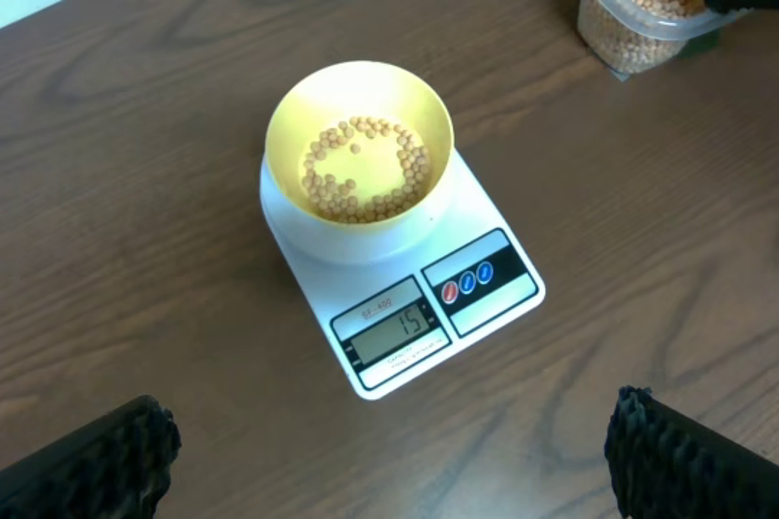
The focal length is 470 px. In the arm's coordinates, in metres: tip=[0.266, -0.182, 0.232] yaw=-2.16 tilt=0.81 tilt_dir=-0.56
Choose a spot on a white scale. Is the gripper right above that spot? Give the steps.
White scale: pixel (407, 307)
Where the gripper would land: (398, 428)
Gap right in the picture ≈ 0.006 m
Gap up in the picture ≈ 0.080 m
Picture right, in the arm's axes = (cos(yaw), sin(yaw)) = (cos(-2.16), sin(-2.16)) = (-0.556, -0.831)
Picture up, in the arm's axes = (-sin(yaw), cos(yaw)) = (0.831, -0.556)
Move = gap right · picture right + gap up · picture up = 0.006 · (-0.556, -0.831) + 0.080 · (0.831, -0.556) = (0.063, -0.049) m
Target = tip + move = (0.266, -0.182) + (0.063, -0.049) = (0.329, -0.231) m
Distance to move = √(0.063² + (-0.049)²) = 0.080 m
Lined up (within 0.02 m)? 0.080 ≥ 0.02, so no
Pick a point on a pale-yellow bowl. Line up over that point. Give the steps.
Pale-yellow bowl: pixel (358, 88)
Where the gripper would land: (398, 428)
Gap right in the picture ≈ -0.030 m
Gap up in the picture ≈ 0.224 m
Picture right, in the arm's axes = (cos(yaw), sin(yaw)) = (cos(-2.16), sin(-2.16)) = (-0.556, -0.831)
Picture up, in the arm's axes = (-sin(yaw), cos(yaw)) = (0.831, -0.556)
Move = gap right · picture right + gap up · picture up = -0.030 · (-0.556, -0.831) + 0.224 · (0.831, -0.556) = (0.203, -0.100) m
Target = tip + move = (0.266, -0.182) + (0.203, -0.100) = (0.469, -0.282) m
Distance to move = √(0.203² + (-0.100)²) = 0.226 m
Lined up before the move (within 0.02 m)? 0.226 ≥ 0.02, so no
